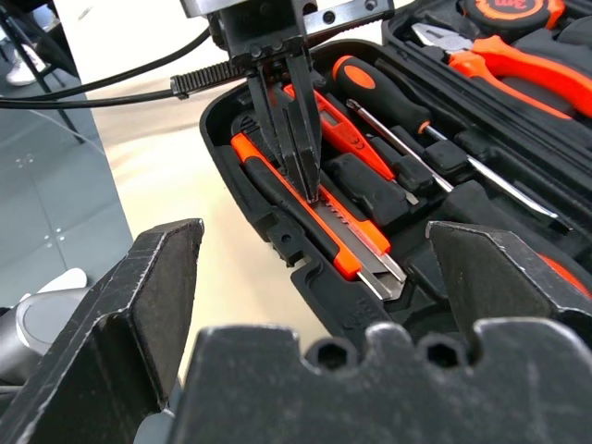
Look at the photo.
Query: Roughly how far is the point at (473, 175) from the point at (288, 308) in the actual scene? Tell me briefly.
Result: 4.9 in
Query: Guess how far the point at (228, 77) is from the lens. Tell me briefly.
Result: Roughly 7.8 in from the viewpoint.
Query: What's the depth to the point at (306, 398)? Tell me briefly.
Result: Looks like 1.7 in.
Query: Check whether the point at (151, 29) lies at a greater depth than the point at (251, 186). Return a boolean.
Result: true
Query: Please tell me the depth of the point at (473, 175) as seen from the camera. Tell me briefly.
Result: Its depth is about 7.9 in.
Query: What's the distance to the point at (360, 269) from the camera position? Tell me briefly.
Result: 6.9 in, roughly.
